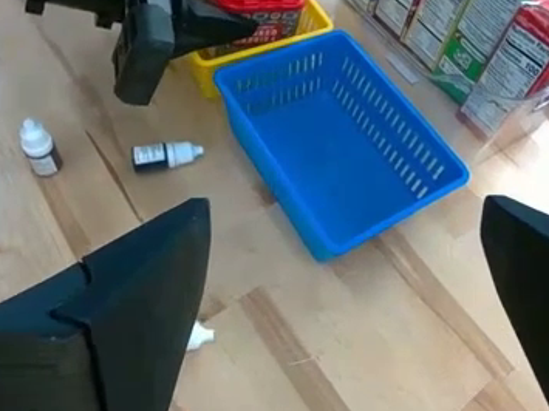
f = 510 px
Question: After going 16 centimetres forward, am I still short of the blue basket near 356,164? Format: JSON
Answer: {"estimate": true}

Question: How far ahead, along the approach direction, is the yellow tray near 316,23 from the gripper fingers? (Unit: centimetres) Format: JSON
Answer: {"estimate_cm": 31.8}

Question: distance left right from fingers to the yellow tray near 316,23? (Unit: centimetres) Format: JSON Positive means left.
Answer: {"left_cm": 0.8}

